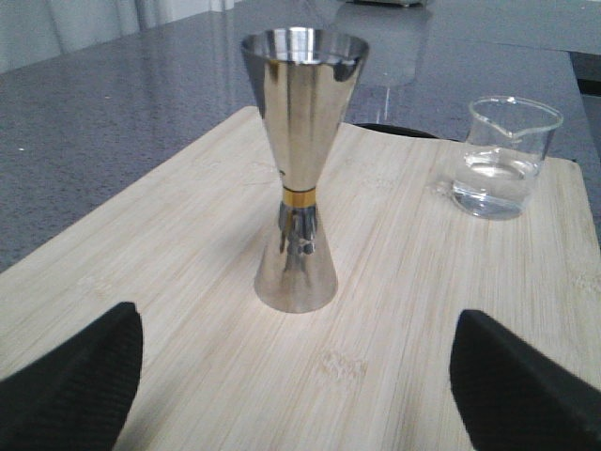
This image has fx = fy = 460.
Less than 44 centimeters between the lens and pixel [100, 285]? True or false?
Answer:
true
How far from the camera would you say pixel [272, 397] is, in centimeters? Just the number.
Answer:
17.4
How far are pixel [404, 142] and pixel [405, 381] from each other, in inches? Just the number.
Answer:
9.0
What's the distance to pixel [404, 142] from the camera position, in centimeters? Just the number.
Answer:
37.3
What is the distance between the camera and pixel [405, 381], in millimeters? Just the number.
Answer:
184
